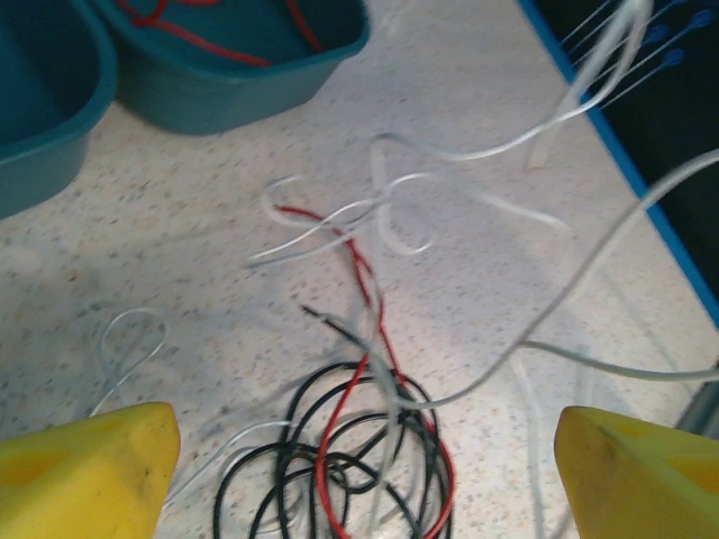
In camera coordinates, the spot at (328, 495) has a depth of 21.3 cm.
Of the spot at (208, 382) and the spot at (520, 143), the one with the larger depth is the spot at (520, 143).
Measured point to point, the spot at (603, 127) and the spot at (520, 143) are 23.1 cm apart.
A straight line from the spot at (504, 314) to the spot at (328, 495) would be 18.7 cm long.
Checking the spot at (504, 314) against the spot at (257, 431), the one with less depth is the spot at (257, 431).
